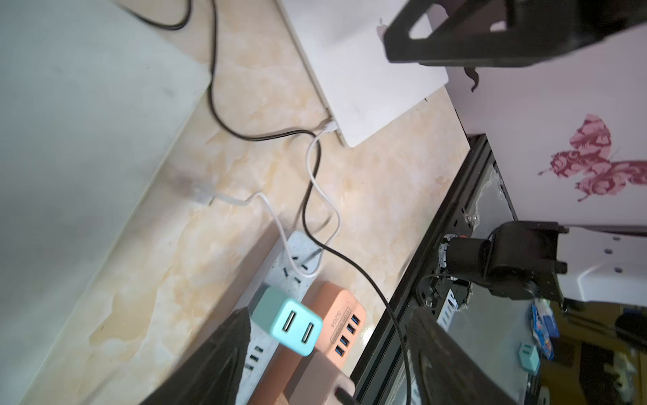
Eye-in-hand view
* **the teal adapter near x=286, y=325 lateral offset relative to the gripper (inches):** 1 left
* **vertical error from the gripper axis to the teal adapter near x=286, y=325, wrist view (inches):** 2 down
